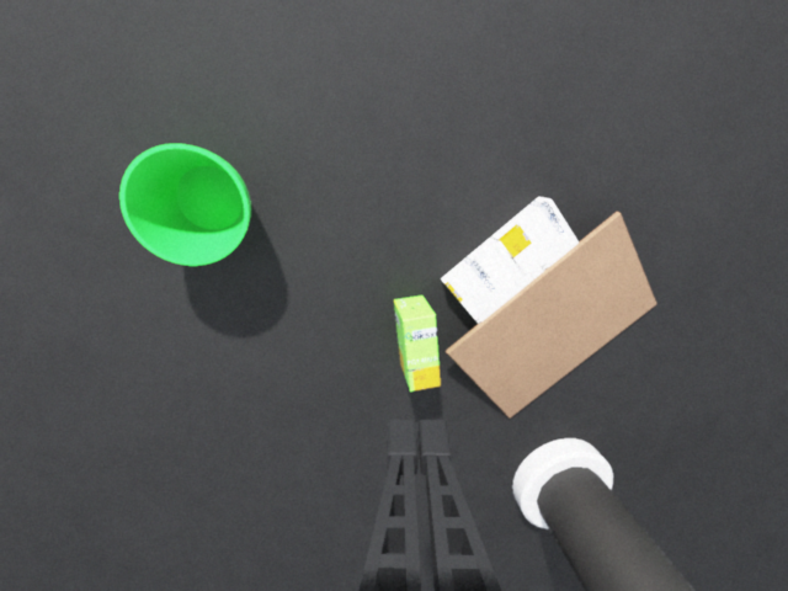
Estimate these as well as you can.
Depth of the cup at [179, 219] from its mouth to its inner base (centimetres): 4.5 cm
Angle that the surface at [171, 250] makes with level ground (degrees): 83°
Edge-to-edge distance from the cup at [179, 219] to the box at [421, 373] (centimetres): 10.8 cm
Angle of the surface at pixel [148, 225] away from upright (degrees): 8°
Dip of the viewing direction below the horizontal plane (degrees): 69°
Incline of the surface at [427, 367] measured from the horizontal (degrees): 0°
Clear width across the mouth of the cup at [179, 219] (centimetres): 5.7 cm
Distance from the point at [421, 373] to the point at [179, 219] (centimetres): 18.2 cm
